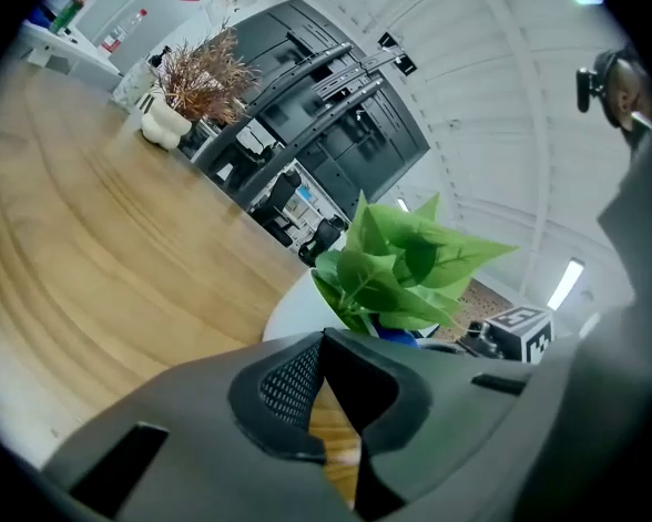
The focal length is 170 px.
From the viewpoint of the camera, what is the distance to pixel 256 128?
1121 mm

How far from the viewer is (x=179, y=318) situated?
9.6 cm

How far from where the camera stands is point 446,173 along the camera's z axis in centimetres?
209.1

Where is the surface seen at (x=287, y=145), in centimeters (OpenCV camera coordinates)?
(-13.3, -40.4, 50.2)

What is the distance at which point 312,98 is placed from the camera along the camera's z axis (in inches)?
19.90

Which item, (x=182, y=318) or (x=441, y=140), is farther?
(x=441, y=140)

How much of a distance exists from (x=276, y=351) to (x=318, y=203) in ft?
12.284

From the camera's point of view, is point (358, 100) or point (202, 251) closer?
point (202, 251)

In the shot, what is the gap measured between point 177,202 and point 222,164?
1504 millimetres

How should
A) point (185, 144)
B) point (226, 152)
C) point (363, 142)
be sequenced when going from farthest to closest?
point (185, 144), point (226, 152), point (363, 142)

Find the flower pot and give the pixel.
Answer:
(289, 310)

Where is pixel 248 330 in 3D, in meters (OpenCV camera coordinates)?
(-0.076, 0.070, 0.151)

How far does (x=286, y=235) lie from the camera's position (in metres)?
2.070

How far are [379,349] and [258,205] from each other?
2023 mm

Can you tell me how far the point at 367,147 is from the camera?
2.231 feet

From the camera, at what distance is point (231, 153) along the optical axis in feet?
3.985

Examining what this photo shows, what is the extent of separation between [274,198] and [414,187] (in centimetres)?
281.6

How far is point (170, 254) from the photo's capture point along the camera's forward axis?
0.124m
